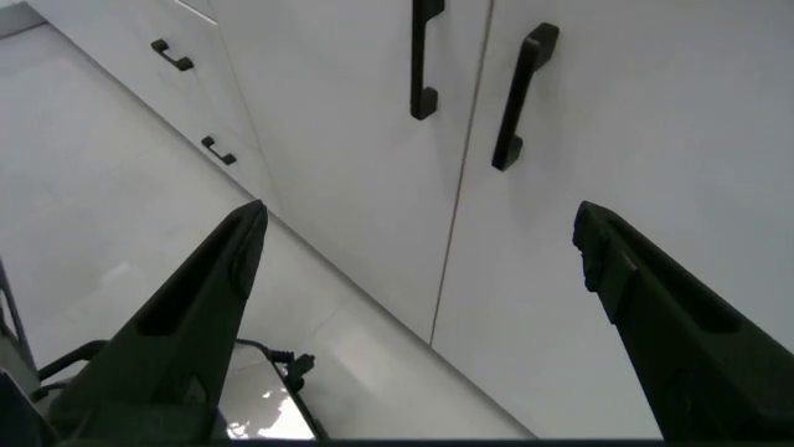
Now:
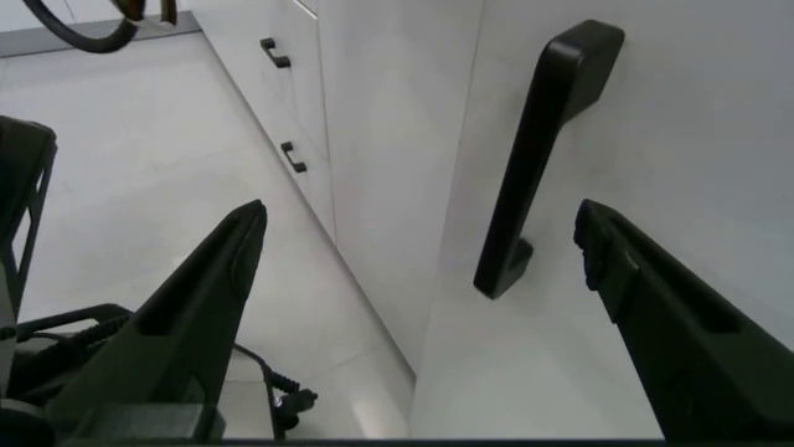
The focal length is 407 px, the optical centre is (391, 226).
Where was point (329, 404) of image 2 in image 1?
[321, 361]
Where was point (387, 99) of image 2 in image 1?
[313, 97]
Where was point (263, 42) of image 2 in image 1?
[154, 45]
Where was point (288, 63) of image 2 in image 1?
[191, 65]
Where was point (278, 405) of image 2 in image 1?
[285, 374]
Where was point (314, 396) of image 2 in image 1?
[312, 357]
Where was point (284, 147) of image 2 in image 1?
[205, 142]
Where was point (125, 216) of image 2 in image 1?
[52, 251]
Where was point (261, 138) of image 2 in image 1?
[172, 136]
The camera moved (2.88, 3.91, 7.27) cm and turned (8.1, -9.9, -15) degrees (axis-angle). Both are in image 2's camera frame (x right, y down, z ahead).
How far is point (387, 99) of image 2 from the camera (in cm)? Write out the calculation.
Match in image 1: (313, 97)
Lens distortion: small
Without the rotation = (313, 97) rotated by (-8.1, 9.9, 15) degrees = (412, 153)
Disparity in y = 153 - 99 = 54 px
Pixels from centre = 153 - 226 = -73 px
Depth = (focal length × move down - pixels from centre × move ahead) / disparity = (407 × 3.91 - (-73) × 7.27) / 54 = (1591.37 - (-530.71)) / 54 = 2122.08 / 54 = 39.3 cm
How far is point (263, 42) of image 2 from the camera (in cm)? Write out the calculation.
Match in image 1: (154, 45)
Lens distortion: small
Without the rotation = (154, 45) rotated by (-8.1, 9.9, 15) degrees = (290, 80)
Disparity in y = 80 - 42 = 38 px
Pixels from centre = 80 - 226 = -146 px
Depth = (focal length × move down - pixels from centre × move ahead) / disparity = (407 × 3.91 - (-146) × 7.27) / 38 = (1591.37 - (-1061.42)) / 38 = 2652.79 / 38 = 69.8 cm
